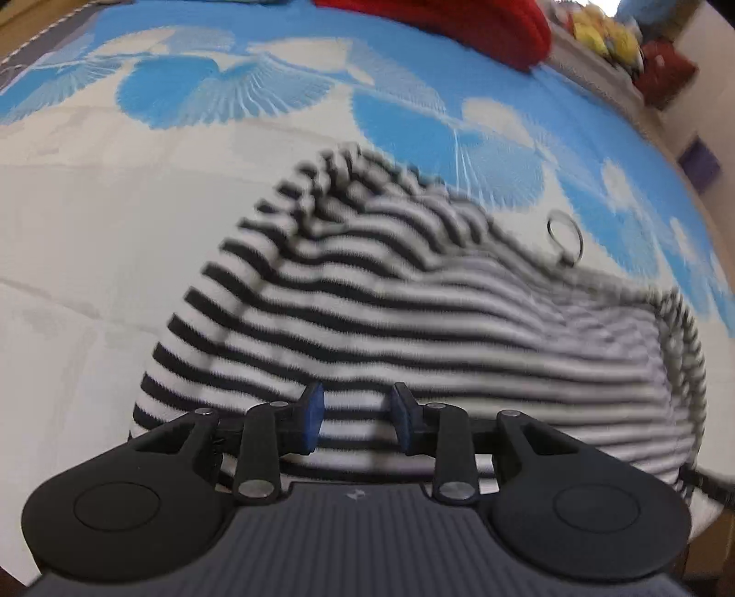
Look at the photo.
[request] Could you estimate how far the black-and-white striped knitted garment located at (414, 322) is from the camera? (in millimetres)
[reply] 179 millimetres
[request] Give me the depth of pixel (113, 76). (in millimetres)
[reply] 270 millimetres
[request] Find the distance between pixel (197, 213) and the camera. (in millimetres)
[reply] 218 millimetres
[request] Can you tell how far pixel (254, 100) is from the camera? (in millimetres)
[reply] 292 millimetres
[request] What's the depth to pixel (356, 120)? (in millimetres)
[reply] 317 millimetres
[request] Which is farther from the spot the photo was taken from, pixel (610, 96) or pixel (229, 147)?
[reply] Pixel (610, 96)
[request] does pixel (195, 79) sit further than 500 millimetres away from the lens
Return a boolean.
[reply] False
